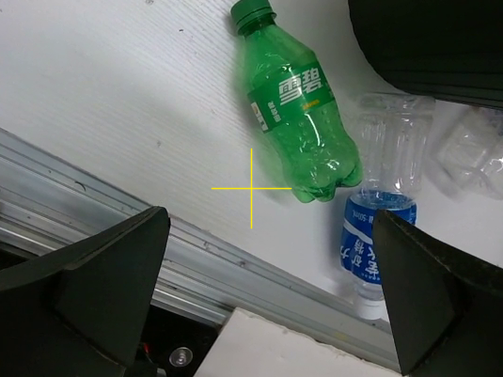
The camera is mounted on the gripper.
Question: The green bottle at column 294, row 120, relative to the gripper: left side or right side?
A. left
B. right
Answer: B

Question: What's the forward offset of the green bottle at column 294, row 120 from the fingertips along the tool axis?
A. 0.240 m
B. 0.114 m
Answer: B

